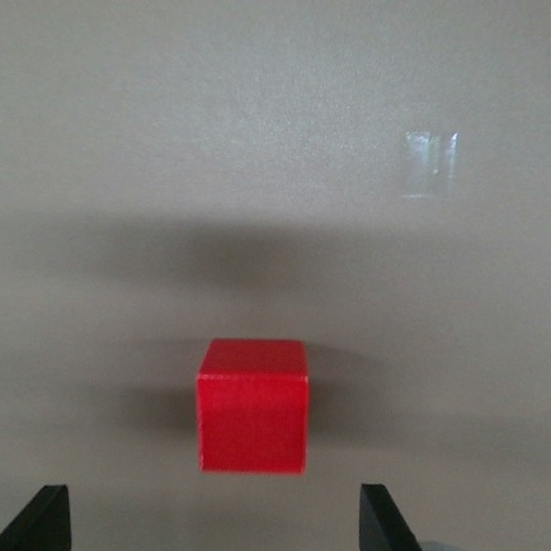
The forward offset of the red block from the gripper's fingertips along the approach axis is 5 cm.
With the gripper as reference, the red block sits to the right.
